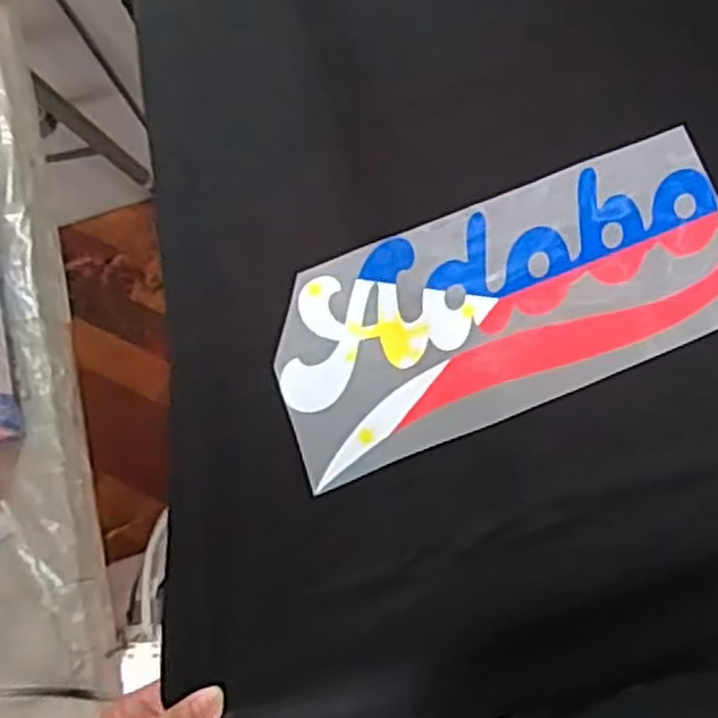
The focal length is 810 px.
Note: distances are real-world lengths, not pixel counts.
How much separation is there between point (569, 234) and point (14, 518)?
1.619 feet

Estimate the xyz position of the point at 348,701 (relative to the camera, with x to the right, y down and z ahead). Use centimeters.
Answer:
(-0.1, 19.5, 48.6)

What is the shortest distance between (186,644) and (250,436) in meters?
0.124

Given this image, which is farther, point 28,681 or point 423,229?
point 28,681

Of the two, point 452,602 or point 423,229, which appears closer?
point 452,602

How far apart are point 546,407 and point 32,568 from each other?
0.427m

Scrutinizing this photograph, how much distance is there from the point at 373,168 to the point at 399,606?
277 mm

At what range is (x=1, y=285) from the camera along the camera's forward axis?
2.439 feet

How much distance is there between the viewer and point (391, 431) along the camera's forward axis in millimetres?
505

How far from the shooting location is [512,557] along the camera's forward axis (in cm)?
48.4

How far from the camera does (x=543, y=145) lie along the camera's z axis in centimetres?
52.7

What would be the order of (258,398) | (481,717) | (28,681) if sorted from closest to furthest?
(481,717) < (258,398) < (28,681)

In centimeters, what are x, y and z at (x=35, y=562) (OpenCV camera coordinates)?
(-23.7, 15.2, 69.3)

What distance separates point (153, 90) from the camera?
0.587 meters

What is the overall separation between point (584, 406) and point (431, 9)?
12.07 inches

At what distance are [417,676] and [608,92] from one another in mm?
392

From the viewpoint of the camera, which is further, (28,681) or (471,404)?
(28,681)

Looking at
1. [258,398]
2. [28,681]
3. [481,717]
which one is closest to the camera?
[481,717]

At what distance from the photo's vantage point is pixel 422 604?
0.487 meters

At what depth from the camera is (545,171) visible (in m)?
0.523

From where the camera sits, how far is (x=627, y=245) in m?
0.496

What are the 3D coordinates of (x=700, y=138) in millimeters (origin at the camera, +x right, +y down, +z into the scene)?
(226, -146, 494)

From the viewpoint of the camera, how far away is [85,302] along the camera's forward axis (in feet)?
5.411
